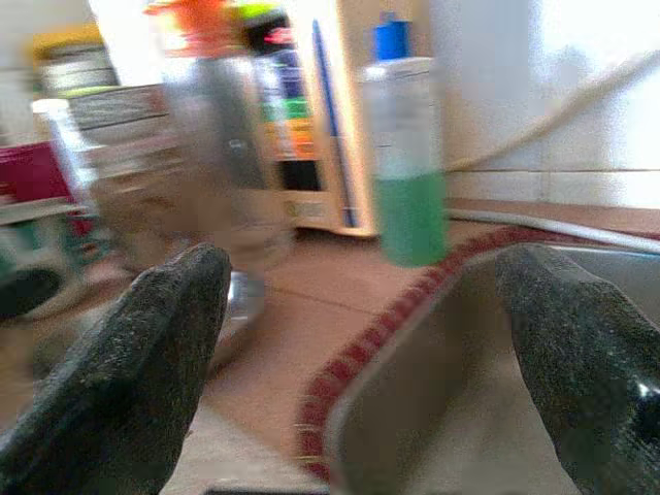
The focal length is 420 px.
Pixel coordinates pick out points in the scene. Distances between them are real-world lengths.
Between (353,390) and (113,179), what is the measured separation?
30.1cm

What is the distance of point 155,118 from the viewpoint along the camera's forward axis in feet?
1.318

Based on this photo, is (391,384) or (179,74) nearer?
(391,384)

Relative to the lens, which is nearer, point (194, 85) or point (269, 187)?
point (194, 85)

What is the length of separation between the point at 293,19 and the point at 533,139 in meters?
0.274

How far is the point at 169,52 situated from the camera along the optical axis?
366 mm

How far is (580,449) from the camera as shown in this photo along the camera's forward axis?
6.9 centimetres

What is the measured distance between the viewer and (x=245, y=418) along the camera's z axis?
0.755ft

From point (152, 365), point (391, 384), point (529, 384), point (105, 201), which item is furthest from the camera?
point (105, 201)

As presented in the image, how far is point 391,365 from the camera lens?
0.289m

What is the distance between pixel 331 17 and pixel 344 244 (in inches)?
8.41

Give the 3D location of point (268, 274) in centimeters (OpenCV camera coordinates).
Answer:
(-6.2, 3.2, 41.0)

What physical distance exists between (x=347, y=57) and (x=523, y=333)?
1.011ft

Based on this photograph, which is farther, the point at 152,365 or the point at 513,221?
the point at 513,221

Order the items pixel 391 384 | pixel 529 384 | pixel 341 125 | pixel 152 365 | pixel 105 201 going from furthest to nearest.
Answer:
pixel 105 201, pixel 341 125, pixel 391 384, pixel 529 384, pixel 152 365

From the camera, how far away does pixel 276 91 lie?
395 millimetres

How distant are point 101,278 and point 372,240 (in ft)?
0.976

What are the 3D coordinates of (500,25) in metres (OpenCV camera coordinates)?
(0.172, -0.220, 0.415)

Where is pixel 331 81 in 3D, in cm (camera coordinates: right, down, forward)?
(0.1, -13.7, 35.2)

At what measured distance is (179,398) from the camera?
7.2cm

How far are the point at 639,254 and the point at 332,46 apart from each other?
0.306 meters

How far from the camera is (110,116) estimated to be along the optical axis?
38.5 cm

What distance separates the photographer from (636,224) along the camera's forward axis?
14.66 inches
